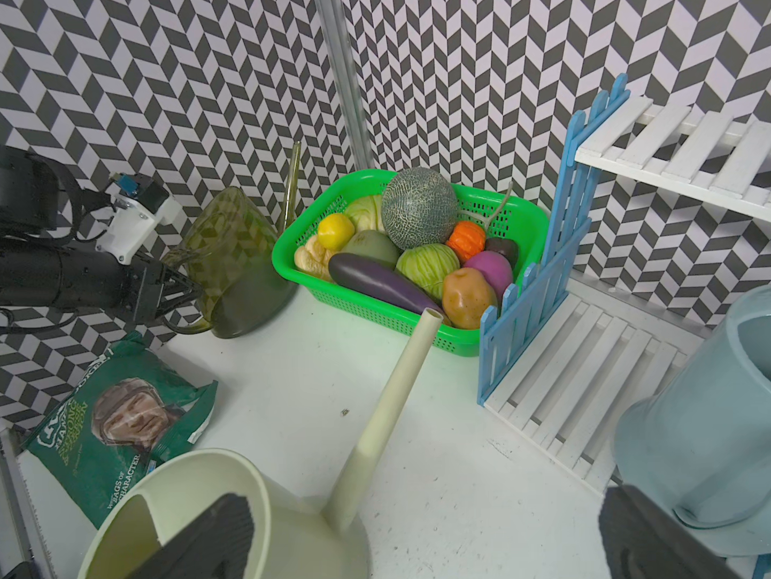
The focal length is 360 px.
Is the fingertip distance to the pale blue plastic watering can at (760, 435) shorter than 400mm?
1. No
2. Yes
2

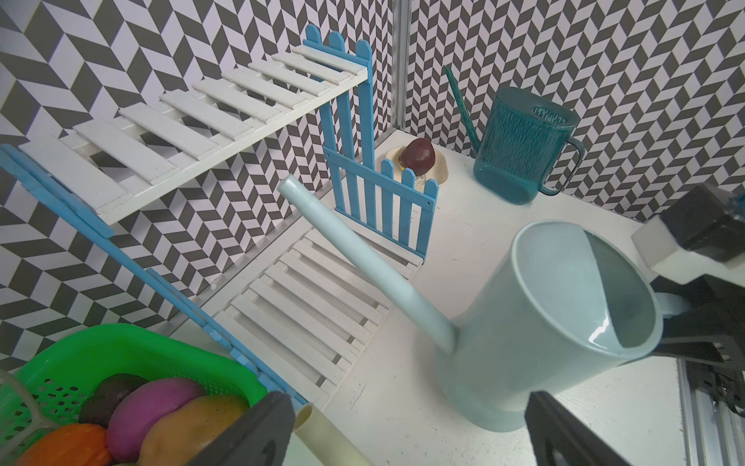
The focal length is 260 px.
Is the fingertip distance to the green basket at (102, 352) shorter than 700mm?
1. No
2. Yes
2

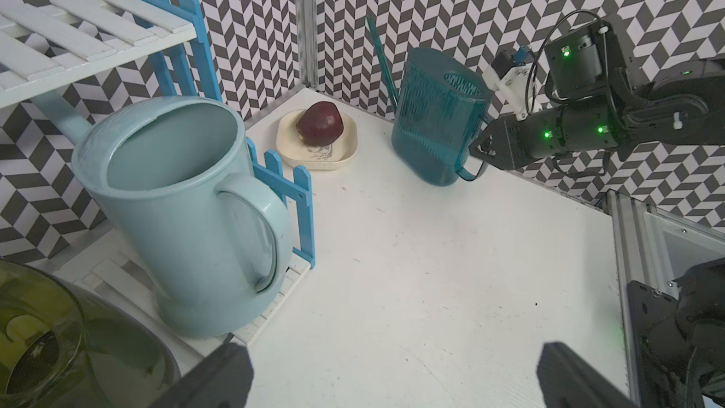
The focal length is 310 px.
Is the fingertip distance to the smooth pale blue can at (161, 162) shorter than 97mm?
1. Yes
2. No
2

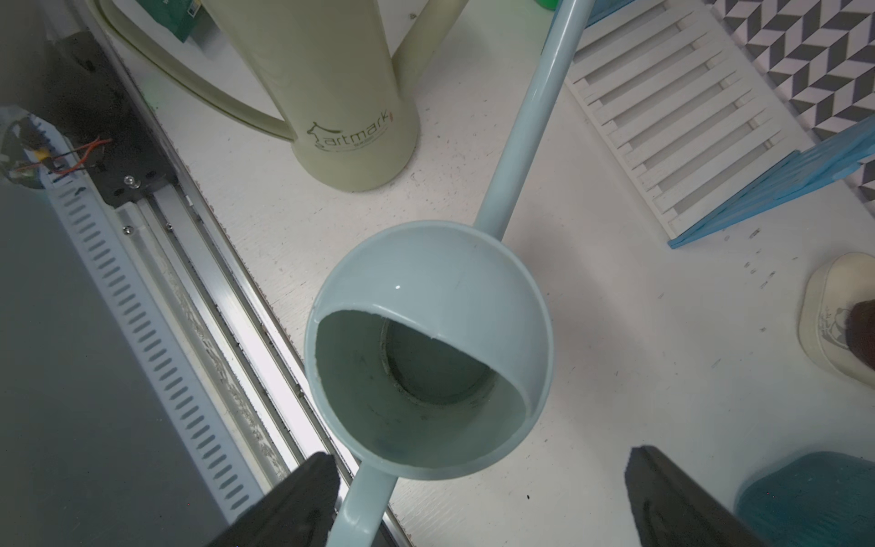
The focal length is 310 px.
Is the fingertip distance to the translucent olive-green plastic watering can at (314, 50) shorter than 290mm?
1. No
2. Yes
2

